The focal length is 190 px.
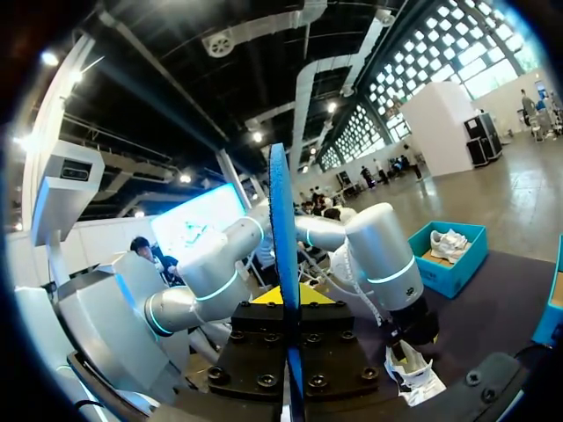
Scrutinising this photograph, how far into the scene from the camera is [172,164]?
212.22 inches

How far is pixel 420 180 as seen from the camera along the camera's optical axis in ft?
17.182

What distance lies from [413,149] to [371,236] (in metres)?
7.497

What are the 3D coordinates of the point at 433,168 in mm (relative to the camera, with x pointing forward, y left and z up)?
(4570, -4468, 1537)

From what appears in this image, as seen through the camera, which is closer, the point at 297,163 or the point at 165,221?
the point at 165,221

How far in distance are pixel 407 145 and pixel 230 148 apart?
686.6 centimetres

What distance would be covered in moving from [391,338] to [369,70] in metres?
7.911

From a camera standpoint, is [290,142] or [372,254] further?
[290,142]

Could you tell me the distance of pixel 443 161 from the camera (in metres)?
3.986

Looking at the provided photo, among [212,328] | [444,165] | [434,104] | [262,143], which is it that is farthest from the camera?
[262,143]

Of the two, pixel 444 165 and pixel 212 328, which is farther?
pixel 444 165

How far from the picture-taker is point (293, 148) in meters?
7.565

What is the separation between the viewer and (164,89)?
277.1cm

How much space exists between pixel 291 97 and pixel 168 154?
15.040ft

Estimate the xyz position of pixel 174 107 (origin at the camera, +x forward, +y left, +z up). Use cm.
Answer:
(346.3, 310.8, 282.9)

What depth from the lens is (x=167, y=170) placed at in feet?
17.518

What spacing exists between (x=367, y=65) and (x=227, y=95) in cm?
507.6

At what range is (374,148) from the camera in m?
7.066

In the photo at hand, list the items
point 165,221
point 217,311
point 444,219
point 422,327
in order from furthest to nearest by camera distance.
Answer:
point 444,219, point 165,221, point 217,311, point 422,327

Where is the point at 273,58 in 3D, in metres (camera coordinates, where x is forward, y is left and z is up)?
(3.548, 0.550, 4.168)

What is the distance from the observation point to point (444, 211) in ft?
8.350

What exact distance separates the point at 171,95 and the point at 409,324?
17.605 feet

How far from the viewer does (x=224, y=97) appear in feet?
13.921
